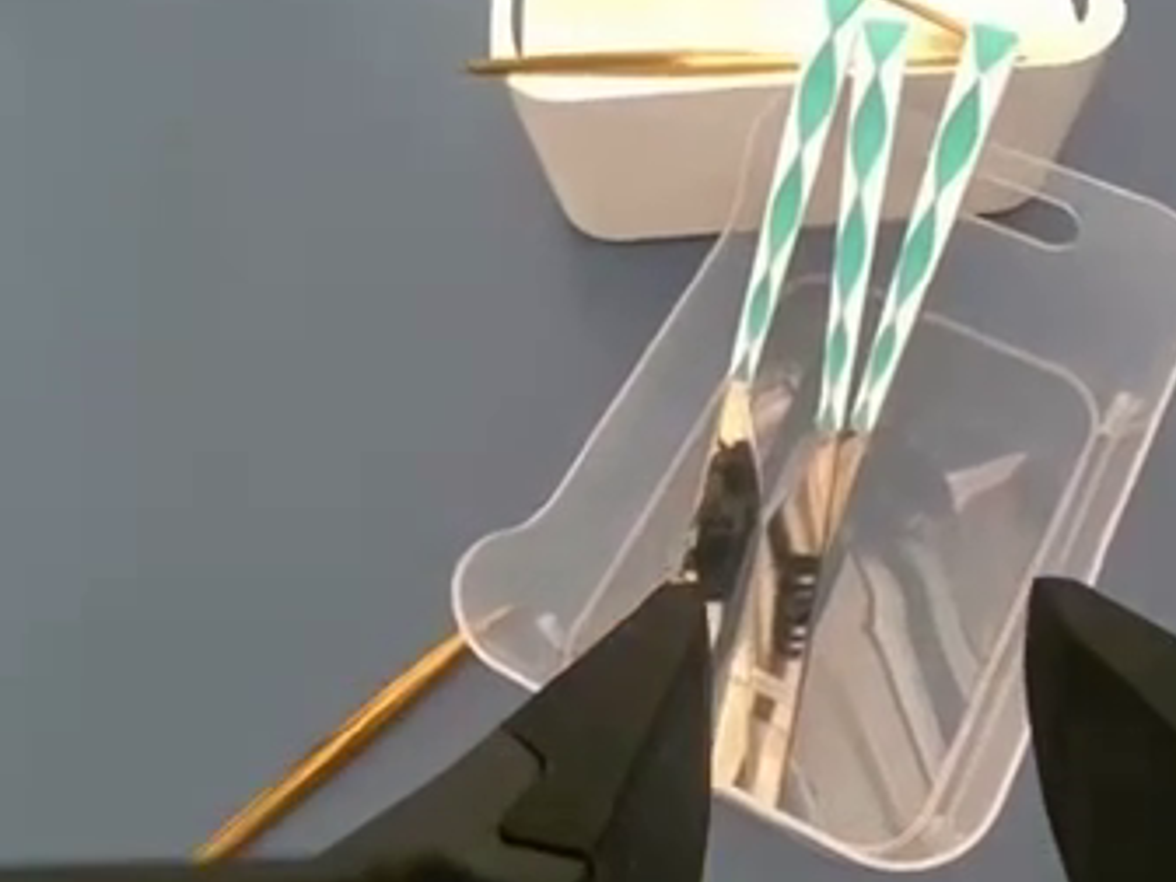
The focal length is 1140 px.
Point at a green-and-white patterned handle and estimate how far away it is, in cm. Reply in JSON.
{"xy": [988, 47], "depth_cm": 31.6}
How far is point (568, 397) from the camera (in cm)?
38.5
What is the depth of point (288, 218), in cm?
42.3
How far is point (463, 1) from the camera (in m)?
0.471
